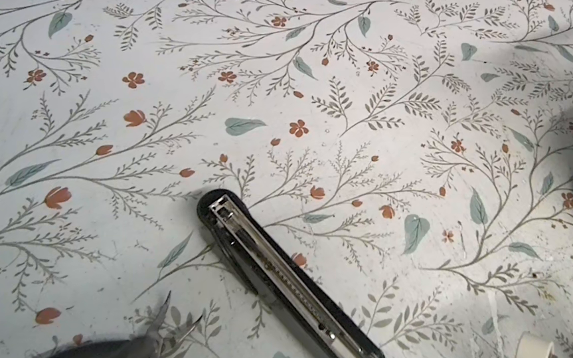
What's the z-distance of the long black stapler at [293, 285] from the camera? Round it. 29 cm
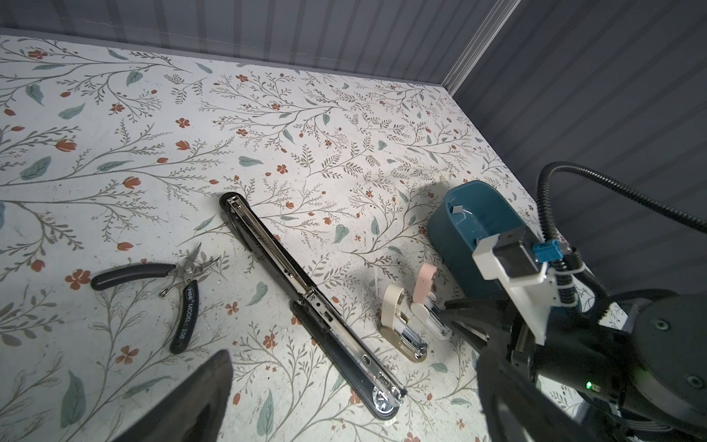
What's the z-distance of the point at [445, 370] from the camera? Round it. 31 cm
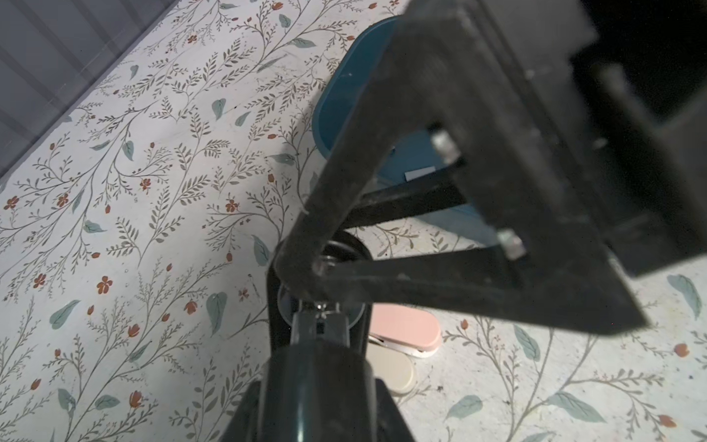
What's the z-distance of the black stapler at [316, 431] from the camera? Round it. 6 cm
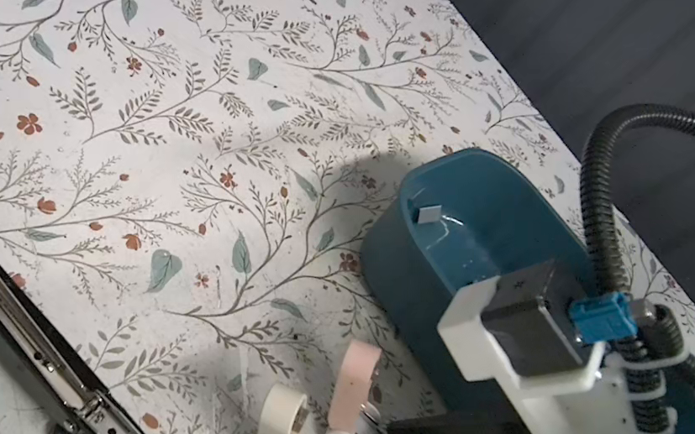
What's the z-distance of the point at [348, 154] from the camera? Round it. 51 cm
